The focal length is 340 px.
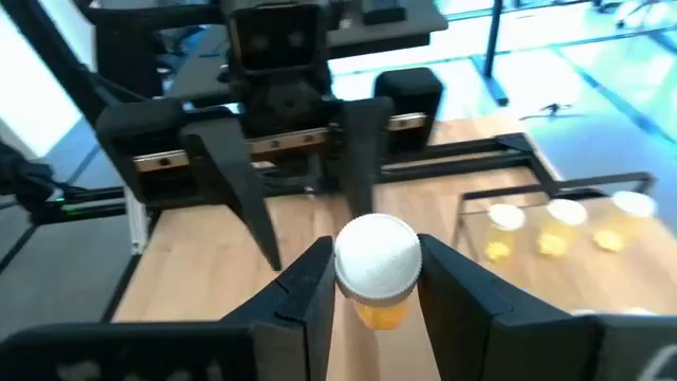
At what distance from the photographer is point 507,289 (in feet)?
0.228

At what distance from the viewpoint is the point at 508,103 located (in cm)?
230.7

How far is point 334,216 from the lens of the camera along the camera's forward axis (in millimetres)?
623

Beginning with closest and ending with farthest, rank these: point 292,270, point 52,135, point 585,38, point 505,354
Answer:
point 505,354
point 292,270
point 52,135
point 585,38

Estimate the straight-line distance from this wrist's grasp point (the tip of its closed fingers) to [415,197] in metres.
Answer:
0.534

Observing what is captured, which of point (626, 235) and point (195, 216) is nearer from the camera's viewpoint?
point (626, 235)

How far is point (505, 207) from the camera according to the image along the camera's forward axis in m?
0.322

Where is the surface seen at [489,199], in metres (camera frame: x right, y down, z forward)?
(0.175, 0.010, 0.416)

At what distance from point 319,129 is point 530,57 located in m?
3.133

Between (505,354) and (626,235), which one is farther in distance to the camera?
(626,235)

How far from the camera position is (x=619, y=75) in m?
2.380

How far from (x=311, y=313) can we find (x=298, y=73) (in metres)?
0.155

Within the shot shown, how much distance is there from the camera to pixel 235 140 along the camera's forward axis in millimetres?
169

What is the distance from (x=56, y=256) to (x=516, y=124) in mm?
2144

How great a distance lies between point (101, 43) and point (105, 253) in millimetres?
1153

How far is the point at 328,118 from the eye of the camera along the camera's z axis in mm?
189

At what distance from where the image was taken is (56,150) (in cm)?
245.5

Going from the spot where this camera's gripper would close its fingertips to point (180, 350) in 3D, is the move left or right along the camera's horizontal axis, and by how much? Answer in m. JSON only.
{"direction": "left", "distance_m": 0.028}

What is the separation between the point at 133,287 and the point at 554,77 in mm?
2838

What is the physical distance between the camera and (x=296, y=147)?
0.615 ft

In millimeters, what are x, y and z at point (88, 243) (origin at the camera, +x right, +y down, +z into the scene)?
(-1337, 275, 1770)

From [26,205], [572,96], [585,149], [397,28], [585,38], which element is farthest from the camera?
[585,38]

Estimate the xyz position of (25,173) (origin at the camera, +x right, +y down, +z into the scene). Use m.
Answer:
(-0.590, -0.033, 0.627)

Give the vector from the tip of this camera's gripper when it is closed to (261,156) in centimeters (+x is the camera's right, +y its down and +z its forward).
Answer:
(-5.6, -3.8, 7.9)

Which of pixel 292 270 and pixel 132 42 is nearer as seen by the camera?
pixel 292 270

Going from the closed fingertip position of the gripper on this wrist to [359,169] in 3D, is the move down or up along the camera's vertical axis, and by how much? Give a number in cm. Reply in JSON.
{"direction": "up", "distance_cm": 2.9}

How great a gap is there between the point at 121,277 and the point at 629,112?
2674 mm
